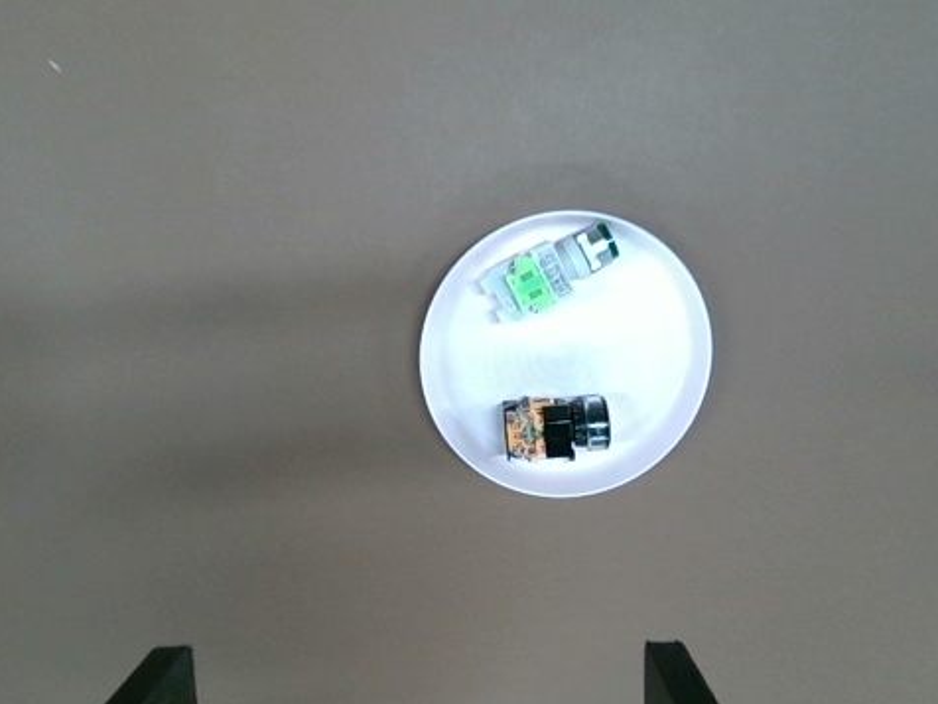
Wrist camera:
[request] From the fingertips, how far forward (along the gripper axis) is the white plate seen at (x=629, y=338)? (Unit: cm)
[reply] around 33.5 cm
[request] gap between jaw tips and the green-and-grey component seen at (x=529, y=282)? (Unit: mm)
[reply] around 315 mm
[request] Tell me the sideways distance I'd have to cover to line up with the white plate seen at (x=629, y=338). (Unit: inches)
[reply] right by 4.6 in
